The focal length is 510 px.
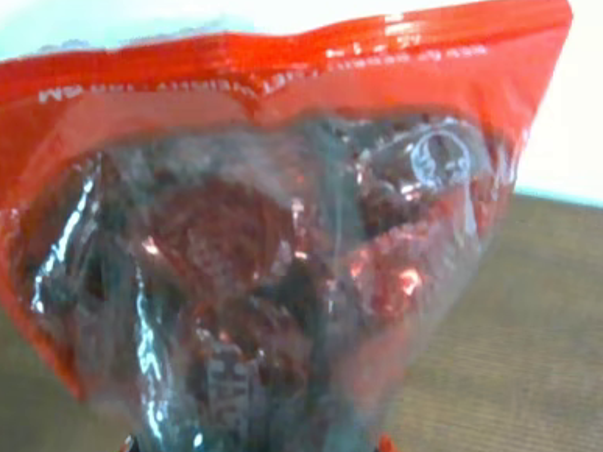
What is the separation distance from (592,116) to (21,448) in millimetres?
294

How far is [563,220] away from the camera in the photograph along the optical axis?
0.284 m

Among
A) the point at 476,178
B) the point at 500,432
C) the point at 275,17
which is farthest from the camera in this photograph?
the point at 476,178

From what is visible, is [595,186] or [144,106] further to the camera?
[595,186]

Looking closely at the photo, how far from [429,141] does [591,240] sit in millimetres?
104

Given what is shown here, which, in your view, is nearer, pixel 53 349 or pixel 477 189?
pixel 53 349

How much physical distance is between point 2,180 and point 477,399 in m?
0.253

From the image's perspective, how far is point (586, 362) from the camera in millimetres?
250

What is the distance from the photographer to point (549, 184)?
28.0 cm

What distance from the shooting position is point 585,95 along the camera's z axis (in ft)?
0.731

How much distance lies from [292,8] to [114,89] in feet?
0.335

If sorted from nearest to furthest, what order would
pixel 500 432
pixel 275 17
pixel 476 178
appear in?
pixel 275 17
pixel 500 432
pixel 476 178

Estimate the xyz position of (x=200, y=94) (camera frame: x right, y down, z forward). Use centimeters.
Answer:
(-5.1, -6.6, 24.6)

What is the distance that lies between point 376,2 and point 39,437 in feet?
0.778

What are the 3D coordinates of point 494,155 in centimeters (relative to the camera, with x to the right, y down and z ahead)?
(9.6, -3.6, 26.3)

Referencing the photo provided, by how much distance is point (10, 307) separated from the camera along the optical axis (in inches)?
9.53

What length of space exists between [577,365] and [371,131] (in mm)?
144

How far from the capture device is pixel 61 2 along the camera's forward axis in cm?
21.8

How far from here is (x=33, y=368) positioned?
0.770 ft

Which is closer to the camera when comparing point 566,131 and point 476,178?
point 566,131

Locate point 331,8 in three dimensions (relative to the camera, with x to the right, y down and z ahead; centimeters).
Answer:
(1.2, -8.9, 20.4)

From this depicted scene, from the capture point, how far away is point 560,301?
264 mm

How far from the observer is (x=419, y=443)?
0.754ft
